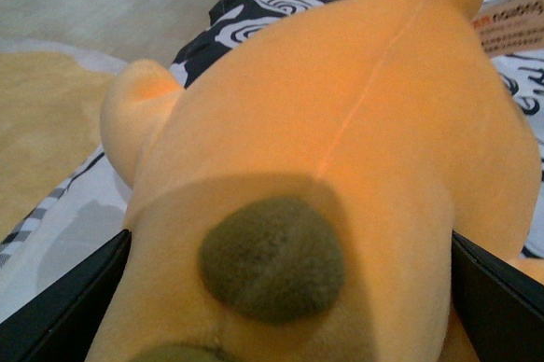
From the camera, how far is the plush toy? 0.073 m
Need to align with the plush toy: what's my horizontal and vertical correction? right: 0.002 m, up: 0.030 m
